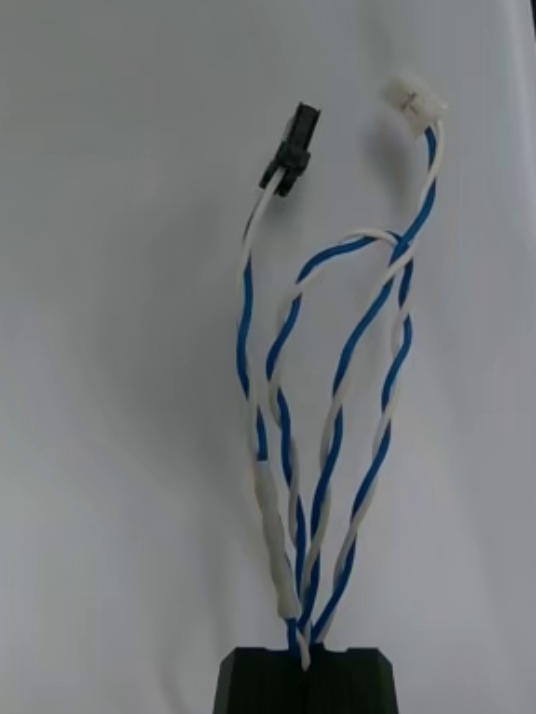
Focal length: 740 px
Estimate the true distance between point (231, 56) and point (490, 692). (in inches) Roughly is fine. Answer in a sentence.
Between point (231, 56) and point (490, 692), the distance is 5 inches.
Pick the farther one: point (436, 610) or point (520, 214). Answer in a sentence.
Between point (436, 610) and point (520, 214), the object deeper in the scene is point (436, 610).
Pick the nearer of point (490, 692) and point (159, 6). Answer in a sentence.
Of the two, point (490, 692) and point (159, 6), the one nearest the camera is point (159, 6).
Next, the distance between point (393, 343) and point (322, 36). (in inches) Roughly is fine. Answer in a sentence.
Point (393, 343) and point (322, 36) are 2 inches apart.
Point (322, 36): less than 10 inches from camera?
yes
